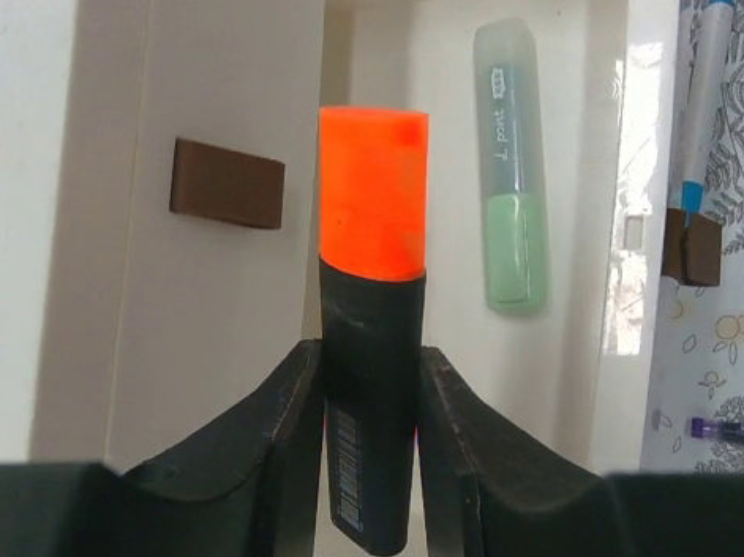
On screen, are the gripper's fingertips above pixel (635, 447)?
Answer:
Yes.
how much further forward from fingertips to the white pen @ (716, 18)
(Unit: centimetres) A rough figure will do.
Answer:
20 centimeters.
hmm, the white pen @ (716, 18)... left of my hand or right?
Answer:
Right.
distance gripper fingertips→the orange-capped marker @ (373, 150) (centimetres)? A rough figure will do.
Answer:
5 centimeters.
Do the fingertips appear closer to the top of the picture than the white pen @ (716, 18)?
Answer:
No.
